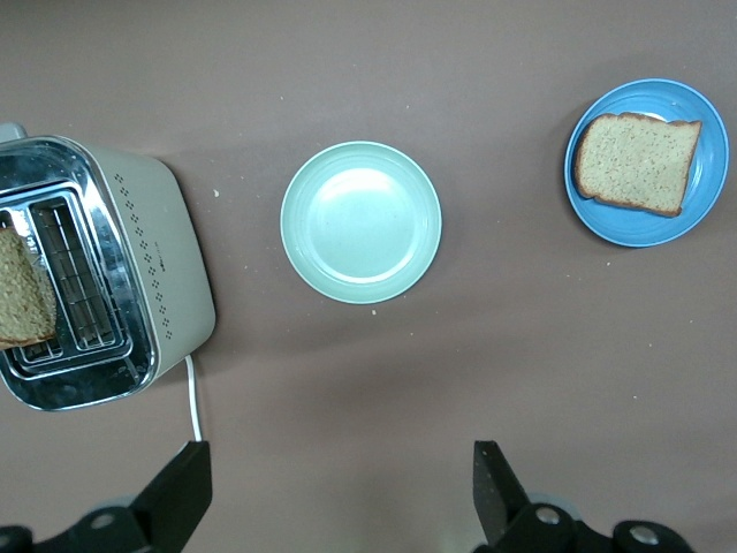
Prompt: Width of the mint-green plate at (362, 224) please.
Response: 19.7 cm

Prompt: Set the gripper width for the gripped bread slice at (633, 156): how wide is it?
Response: 13.9 cm

